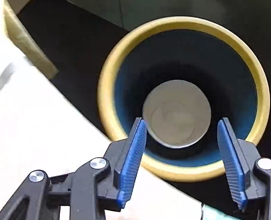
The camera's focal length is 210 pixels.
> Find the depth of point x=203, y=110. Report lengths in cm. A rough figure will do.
About 39 cm.
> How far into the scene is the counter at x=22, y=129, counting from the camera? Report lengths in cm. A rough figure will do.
About 22 cm.
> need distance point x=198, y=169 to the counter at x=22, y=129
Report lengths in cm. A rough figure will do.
About 21 cm.
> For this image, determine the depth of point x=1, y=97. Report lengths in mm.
About 231 mm.
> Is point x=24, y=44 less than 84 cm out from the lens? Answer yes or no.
Yes.
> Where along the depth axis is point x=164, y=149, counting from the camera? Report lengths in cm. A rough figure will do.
About 38 cm.
